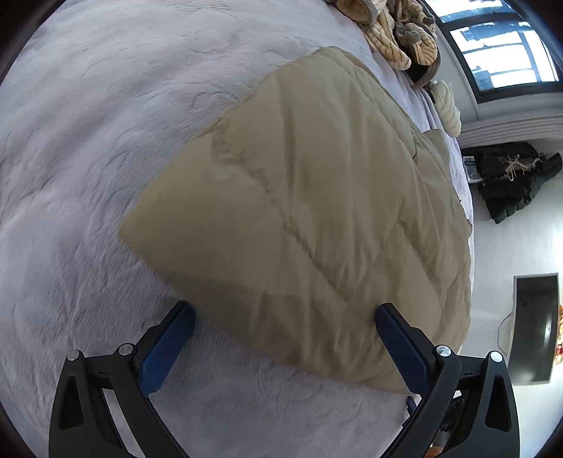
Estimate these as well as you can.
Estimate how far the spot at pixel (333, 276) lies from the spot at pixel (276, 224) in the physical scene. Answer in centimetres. 4.4
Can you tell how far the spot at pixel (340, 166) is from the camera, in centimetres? 11.9
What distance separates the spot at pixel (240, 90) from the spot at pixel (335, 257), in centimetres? 14.0
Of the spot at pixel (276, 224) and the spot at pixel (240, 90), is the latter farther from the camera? yes
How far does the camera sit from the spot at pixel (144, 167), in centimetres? 10.0
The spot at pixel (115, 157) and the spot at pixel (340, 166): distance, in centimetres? 13.1
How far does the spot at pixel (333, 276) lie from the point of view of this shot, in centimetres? 12.0
